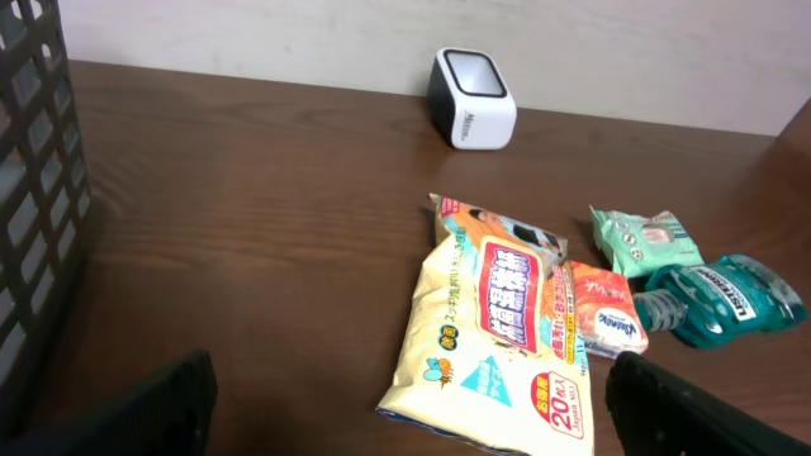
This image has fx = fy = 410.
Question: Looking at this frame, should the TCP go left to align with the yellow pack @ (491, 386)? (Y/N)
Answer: N

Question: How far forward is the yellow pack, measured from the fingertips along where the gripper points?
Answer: 9.9 centimeters

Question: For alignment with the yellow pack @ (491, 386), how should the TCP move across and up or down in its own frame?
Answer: right: 4.8 centimeters; down: 11.1 centimeters

